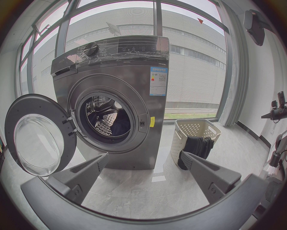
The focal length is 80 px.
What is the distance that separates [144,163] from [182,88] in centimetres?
110.9

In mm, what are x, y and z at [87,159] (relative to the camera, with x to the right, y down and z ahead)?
(-465, 365, 499)

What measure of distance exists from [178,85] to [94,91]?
1102 millimetres

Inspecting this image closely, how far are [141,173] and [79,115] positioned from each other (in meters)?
0.606

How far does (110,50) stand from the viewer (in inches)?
8.44

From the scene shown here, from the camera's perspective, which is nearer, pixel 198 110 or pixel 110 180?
pixel 110 180

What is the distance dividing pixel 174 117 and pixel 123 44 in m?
1.259

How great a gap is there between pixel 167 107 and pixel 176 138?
69.2cm

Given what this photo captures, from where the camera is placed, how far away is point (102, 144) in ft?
1.377

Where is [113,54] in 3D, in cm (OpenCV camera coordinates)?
(-10.5, -21.1, 22.1)

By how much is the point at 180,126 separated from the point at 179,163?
0.320 meters

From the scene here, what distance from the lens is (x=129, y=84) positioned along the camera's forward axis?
0.280 m

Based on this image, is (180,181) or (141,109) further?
(180,181)

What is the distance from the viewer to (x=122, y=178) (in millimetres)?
485

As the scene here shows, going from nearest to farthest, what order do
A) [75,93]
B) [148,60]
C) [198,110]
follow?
[148,60]
[75,93]
[198,110]

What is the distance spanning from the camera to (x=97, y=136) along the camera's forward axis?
17.37 inches

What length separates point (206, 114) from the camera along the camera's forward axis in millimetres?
1303

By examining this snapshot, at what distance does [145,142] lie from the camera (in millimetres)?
410

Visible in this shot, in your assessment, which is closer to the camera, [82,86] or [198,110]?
[82,86]

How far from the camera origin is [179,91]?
3.557 feet

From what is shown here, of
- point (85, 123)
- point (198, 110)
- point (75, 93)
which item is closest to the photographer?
point (75, 93)

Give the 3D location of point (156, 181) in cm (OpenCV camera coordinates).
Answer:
(9.8, 50.5, 47.6)

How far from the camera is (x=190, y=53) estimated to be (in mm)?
829
